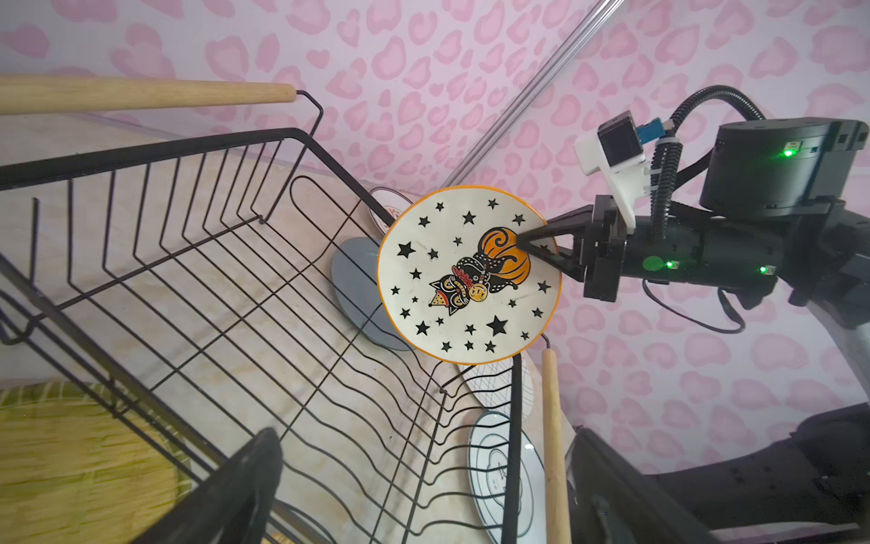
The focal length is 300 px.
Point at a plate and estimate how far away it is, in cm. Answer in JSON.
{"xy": [469, 295], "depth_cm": 38.5}
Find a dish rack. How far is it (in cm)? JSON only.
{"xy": [170, 246], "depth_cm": 36.6}
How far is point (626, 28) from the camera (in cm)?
69.1
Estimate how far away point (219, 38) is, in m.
0.419
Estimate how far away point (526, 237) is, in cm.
33.8
